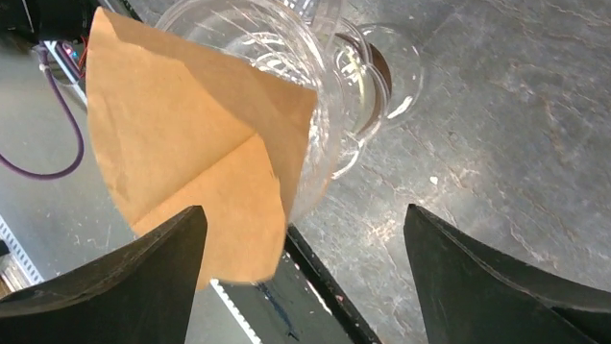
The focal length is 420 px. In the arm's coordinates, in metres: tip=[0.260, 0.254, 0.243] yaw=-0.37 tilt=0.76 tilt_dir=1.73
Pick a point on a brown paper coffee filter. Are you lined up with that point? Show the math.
Brown paper coffee filter: at (199, 120)
Spot straight below the gripper: (425, 127)
Error right in the image ≈ -0.056 m
Error up in the image ≈ 0.030 m
Image right, in the arm's axes = (cos(yaw), sin(yaw)) = (cos(-0.37), sin(-0.37)) = (0.932, -0.362)
Image up, in the arm's axes = (-sin(yaw), cos(yaw)) = (0.362, 0.932)
Move = error right × image right + error up × image up = -0.056 × (0.932, -0.362) + 0.030 × (0.362, 0.932) = (-0.041, 0.048) m
Goal = tip + move = (0.260, 0.254) + (-0.041, 0.048) = (0.219, 0.302) m
Length of the move = √((-0.041)² + 0.048²) = 0.063 m
Lined up (within 0.02 m)? 0.063 ≥ 0.02, so no
